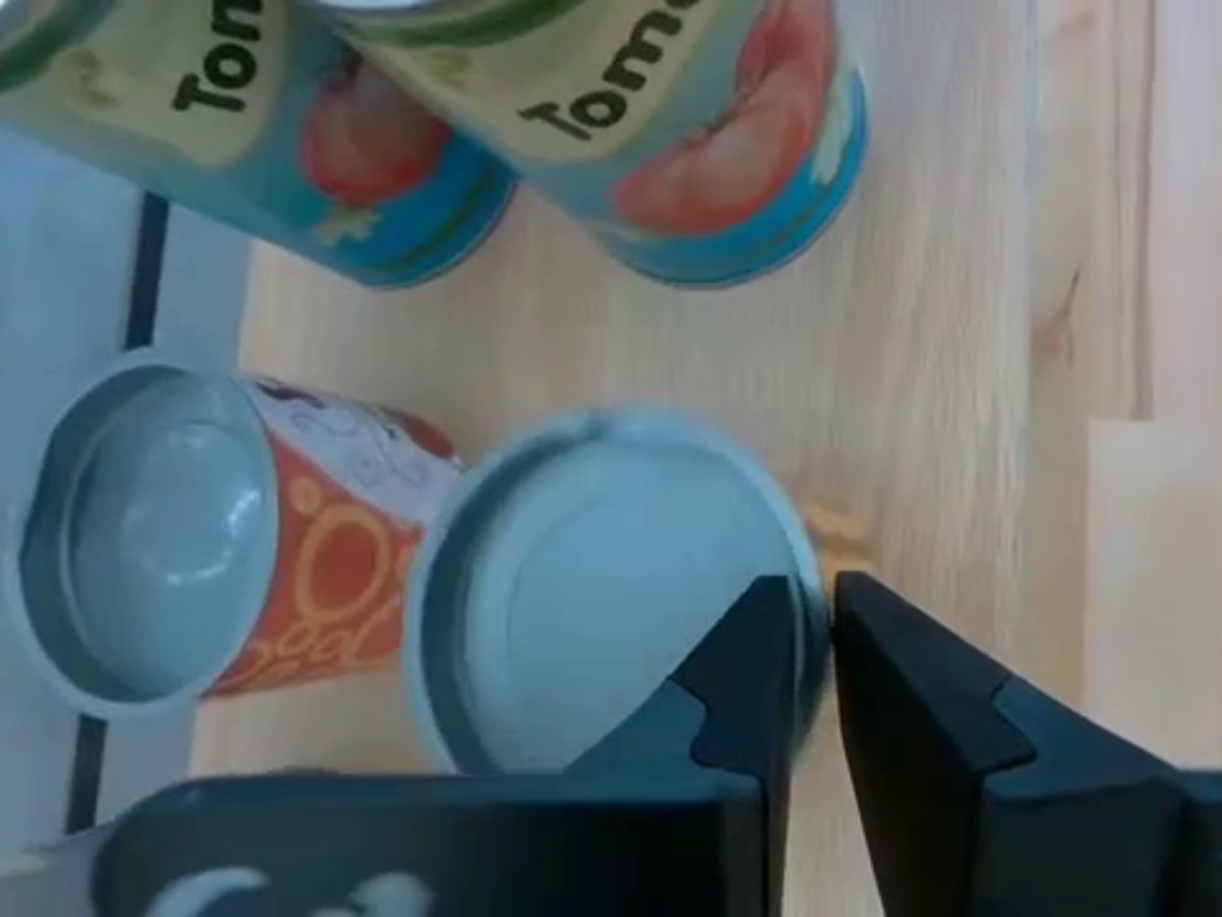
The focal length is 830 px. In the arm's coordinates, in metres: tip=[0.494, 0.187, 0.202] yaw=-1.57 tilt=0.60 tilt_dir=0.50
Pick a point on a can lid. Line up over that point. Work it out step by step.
Can lid: at (614, 526)
Where the gripper would land: (938, 611)
Error right in the picture ≈ -0.027 m
Error up in the picture ≈ 0.012 m
Picture right, in the arm's axes = (cos(yaw), sin(yaw)) = (cos(-1.57), sin(-1.57)) = (0.001, -1.000)
Picture up, in the arm's axes = (-sin(yaw), cos(yaw)) = (1.000, 0.001)
Move = error right × picture right + error up × picture up = -0.027 × (0.001, -1.000) + 0.012 × (1.000, 0.001) = (0.012, 0.027) m
New position = tip + move = (0.494, 0.187) + (0.012, 0.027) = (0.506, 0.214) m
Length of the move = √(0.012² + 0.027²) = 0.030 m
Already lined up (within 0.02 m)? 0.030 ≥ 0.02, so no
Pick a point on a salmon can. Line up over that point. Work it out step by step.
Salmon can: at (235, 495)
Where the gripper would land: (938, 611)
Error right in the picture ≈ -0.101 m
Error up in the picture ≈ 0.019 m
Picture right, in the arm's axes = (cos(yaw), sin(yaw)) = (cos(-1.57), sin(-1.57)) = (0.001, -1.000)
Picture up, in the arm's axes = (-sin(yaw), cos(yaw)) = (1.000, 0.001)
Move = error right × picture right + error up × picture up = -0.101 × (0.001, -1.000) + 0.019 × (1.000, 0.001) = (0.019, 0.101) m
New position = tip + move = (0.494, 0.187) + (0.019, 0.101) = (0.513, 0.288) m
Length of the move = √(0.019² + 0.101²) = 0.103 m
Already lined up (within 0.02 m)? 0.103 ≥ 0.02, so no
